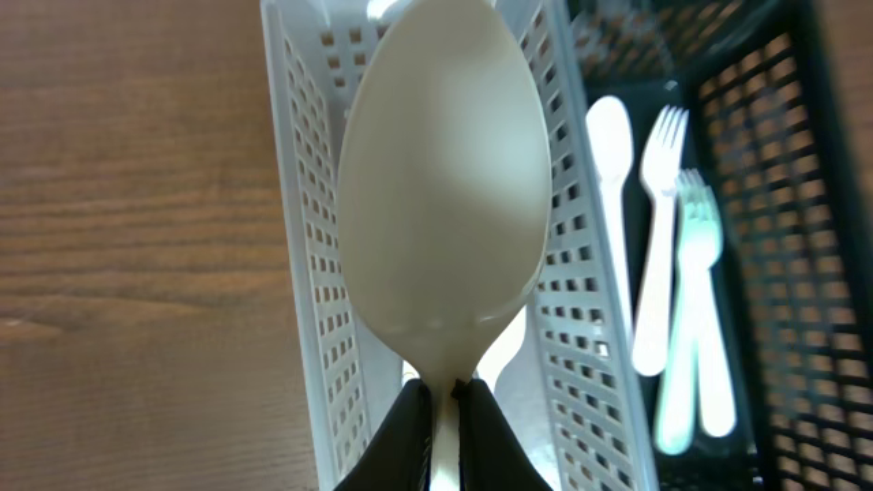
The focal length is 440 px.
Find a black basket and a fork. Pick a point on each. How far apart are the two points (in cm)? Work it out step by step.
Black basket: pixel (723, 59), depth ≈ 24.5 cm
Fork: pixel (662, 156), depth ≈ 26.9 cm
Offset across the image ≈ 5.4 cm
Depth offset = 26.9 − 24.5 = 2.4 cm
Total distance = √(offset across the image² + depth offset²) = √(5.4² + 2.4²) = 5.9 cm
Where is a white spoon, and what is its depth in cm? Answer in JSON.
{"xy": [607, 122], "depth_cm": 26.8}
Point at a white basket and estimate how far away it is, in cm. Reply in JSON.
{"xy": [568, 390], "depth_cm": 23.0}
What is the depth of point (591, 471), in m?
0.21
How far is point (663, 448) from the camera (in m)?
0.25
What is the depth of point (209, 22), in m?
0.27
